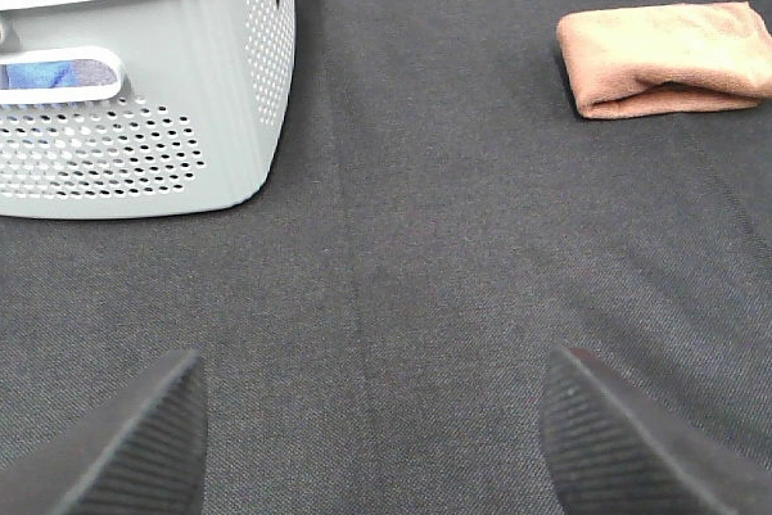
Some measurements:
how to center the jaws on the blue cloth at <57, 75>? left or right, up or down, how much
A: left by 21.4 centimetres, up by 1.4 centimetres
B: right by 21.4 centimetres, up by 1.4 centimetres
A
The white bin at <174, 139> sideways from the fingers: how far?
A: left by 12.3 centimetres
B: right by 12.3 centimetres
A
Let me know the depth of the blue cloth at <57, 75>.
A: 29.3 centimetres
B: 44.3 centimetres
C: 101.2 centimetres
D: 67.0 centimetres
B
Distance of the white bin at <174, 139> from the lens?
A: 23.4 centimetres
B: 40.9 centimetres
B
